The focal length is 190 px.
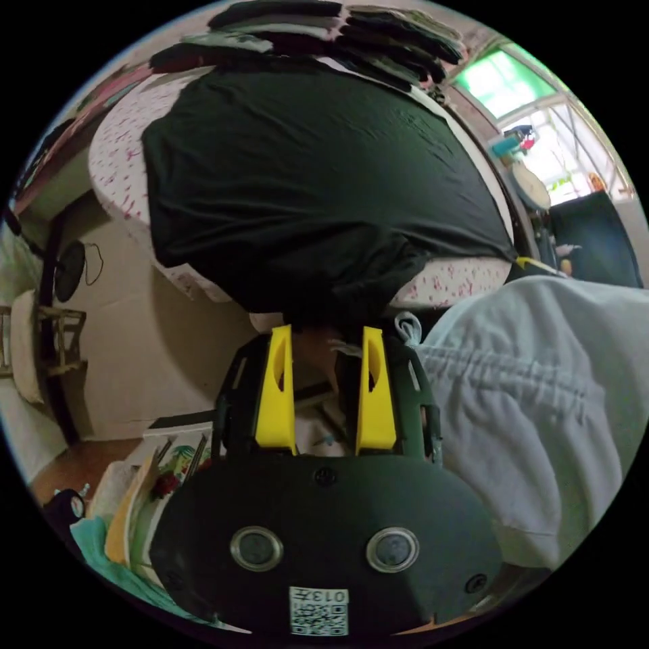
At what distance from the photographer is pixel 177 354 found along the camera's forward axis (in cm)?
72.5

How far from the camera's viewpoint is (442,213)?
221mm

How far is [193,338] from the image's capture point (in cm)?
75.2
